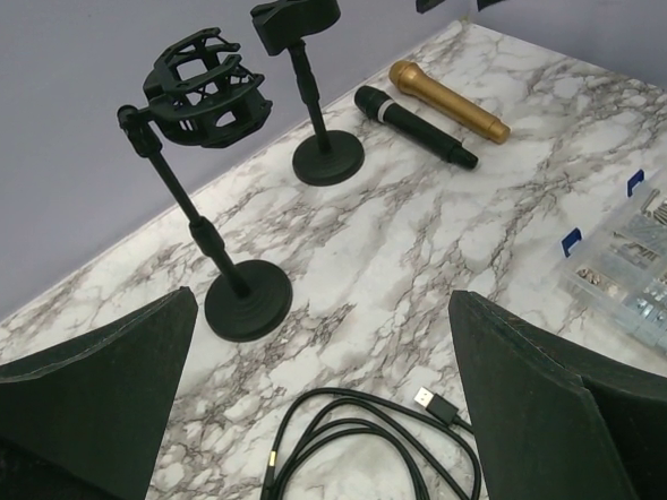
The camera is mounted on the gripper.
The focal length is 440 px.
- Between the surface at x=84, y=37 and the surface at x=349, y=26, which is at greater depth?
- the surface at x=349, y=26
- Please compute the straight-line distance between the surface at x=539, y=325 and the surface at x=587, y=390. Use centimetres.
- approx. 43.3 cm
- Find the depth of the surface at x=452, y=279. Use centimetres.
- approx. 51.2 cm
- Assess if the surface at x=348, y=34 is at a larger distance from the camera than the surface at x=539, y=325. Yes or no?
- yes
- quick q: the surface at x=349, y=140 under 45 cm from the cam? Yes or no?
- no
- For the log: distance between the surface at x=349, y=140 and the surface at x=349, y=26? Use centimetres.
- approx. 20.3 cm
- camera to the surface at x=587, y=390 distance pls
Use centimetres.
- approx. 6.8 cm
